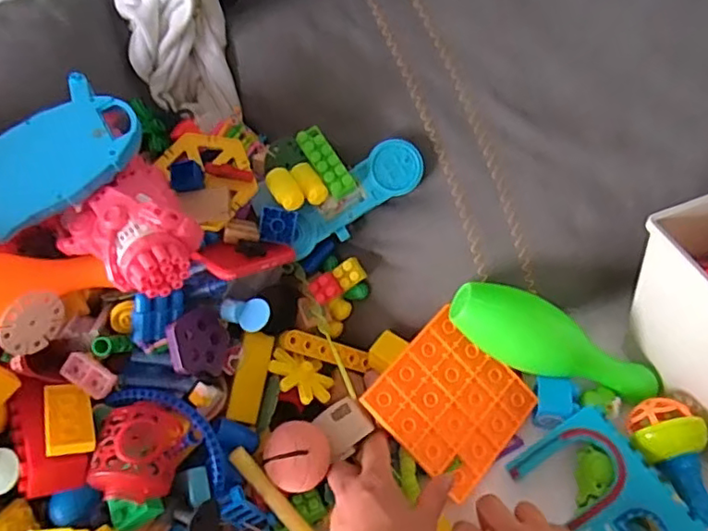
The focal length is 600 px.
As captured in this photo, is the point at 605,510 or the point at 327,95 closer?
the point at 605,510

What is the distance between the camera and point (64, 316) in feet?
1.576

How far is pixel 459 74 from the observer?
1.847 feet

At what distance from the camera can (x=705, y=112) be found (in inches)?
22.77

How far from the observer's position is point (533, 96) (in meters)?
0.553

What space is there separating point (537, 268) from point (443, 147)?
144mm

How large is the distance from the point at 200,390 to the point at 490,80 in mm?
380

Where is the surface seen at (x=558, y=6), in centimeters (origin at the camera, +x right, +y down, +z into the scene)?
(19.6, -24.7, 56.9)

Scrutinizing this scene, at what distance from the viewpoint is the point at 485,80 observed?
1.834 feet

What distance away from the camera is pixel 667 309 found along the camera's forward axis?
1.635 feet

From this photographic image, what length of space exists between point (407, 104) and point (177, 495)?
0.392m

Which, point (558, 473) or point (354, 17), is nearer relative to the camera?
point (558, 473)

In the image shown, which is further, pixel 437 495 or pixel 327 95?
pixel 327 95

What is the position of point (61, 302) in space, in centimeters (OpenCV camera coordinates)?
(-23.4, 3.0, 47.5)

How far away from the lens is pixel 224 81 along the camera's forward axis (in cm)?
59.8

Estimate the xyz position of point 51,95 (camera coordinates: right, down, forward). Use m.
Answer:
(-0.268, -0.150, 0.527)

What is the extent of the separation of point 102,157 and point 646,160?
0.480 metres

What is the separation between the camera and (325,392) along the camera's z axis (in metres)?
0.541

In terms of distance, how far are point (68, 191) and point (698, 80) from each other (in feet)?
1.874

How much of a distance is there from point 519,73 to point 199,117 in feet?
1.038

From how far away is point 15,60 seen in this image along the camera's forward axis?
520mm
